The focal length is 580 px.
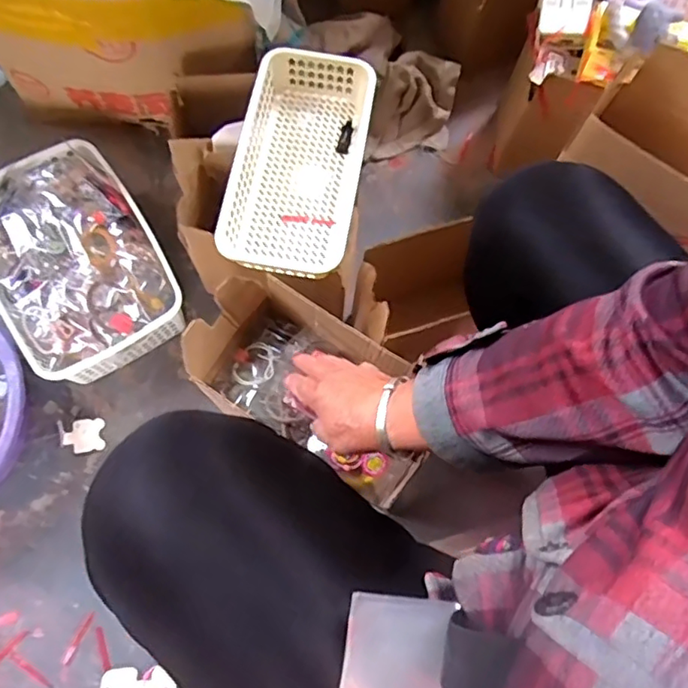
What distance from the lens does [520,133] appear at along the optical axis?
2.523ft

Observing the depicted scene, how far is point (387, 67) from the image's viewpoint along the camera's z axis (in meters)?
0.823

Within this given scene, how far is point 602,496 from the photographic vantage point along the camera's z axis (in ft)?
1.037

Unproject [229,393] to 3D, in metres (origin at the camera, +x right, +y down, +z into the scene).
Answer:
(-0.125, 0.054, 0.632)

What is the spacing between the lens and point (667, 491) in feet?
0.764

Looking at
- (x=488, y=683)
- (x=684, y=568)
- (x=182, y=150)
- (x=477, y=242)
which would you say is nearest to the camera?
(x=684, y=568)

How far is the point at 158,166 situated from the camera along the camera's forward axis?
877mm

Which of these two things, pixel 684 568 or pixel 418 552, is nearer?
pixel 684 568

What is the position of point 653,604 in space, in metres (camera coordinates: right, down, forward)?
(0.102, 0.086, 0.192)

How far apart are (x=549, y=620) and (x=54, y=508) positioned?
0.667 metres

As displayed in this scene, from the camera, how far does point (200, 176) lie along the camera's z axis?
2.289 feet

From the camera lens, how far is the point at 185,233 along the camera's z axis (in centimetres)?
64.4

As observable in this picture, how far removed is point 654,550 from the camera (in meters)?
0.208

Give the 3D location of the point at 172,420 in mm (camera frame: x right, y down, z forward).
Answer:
(-101, 45, 342)

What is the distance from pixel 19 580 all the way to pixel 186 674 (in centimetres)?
50.4

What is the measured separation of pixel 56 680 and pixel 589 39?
3.137 ft

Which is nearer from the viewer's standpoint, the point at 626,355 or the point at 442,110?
the point at 626,355

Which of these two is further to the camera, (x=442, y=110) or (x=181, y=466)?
(x=442, y=110)

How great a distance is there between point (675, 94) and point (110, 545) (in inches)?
22.85

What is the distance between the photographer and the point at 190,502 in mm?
313

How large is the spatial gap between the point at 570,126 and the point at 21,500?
82.4cm

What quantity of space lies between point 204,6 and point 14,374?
0.474m

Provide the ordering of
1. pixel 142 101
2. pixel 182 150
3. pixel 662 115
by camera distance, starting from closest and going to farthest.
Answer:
pixel 662 115 → pixel 182 150 → pixel 142 101
